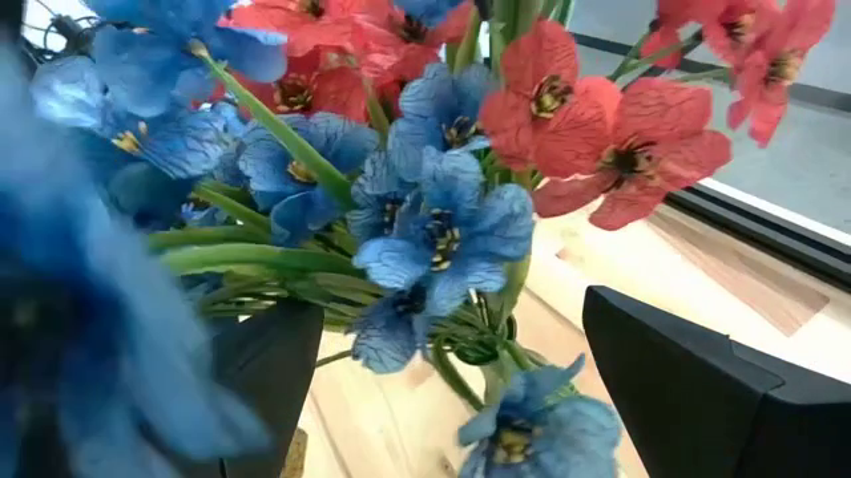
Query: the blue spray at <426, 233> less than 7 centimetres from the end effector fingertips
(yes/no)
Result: yes
